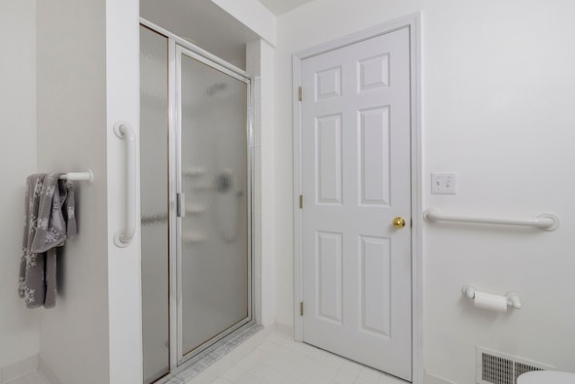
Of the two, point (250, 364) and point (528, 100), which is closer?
point (528, 100)

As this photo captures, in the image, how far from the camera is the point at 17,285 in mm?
1382

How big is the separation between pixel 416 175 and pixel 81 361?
180 cm

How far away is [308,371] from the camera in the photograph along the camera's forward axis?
1.50 metres

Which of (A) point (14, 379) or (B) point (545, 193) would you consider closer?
(B) point (545, 193)

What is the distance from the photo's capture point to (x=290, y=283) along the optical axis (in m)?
1.82

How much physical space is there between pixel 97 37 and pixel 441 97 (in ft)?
5.18

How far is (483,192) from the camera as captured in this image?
122cm

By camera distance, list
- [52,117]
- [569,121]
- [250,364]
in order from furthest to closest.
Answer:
[250,364], [52,117], [569,121]

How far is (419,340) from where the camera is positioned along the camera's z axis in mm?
1371

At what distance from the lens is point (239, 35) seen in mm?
1757

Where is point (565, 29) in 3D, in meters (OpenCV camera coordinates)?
(1.17, -0.68, 1.06)

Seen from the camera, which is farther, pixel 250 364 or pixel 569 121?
pixel 250 364

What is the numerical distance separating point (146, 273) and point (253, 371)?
0.85m

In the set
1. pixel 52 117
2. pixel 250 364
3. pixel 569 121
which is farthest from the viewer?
pixel 250 364

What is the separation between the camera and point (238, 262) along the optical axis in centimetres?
177

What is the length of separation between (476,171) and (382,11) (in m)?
1.03

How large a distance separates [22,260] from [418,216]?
1.94 meters

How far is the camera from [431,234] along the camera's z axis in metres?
1.35

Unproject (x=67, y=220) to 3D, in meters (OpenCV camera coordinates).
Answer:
(-0.95, 0.12, 1.11)

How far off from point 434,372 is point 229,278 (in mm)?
1254

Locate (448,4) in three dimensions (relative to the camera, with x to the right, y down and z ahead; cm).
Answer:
(81, -95, 128)

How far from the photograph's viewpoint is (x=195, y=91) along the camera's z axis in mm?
1412
